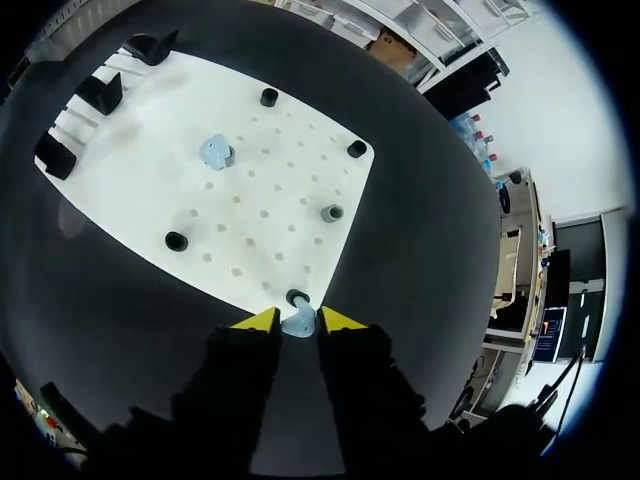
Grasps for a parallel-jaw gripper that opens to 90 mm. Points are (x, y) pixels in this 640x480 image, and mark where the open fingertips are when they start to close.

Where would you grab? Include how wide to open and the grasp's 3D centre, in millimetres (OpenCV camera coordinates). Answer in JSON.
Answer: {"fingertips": [[185, 171], [246, 163]], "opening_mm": 38, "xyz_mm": [-55, -40, 114]}

